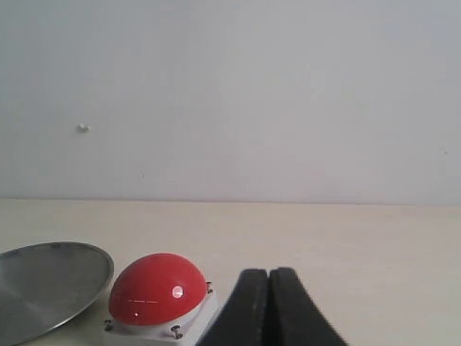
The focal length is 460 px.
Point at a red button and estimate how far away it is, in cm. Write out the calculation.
Pixel: (161, 286)
Opposite edges: (110, 301), (202, 276)
Span in the image = √((202 - 110)² + (301 - 276)²) = 95 px
Actual span ≈ 8.7 cm
Depth = focal length · actual span / span in the image = 460 · 8.7 / 95 = 42.1 cm
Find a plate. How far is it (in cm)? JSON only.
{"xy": [26, 290], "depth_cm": 53.8}
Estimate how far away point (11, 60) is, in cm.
71.8
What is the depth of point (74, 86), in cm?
71.7
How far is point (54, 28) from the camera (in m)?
0.686
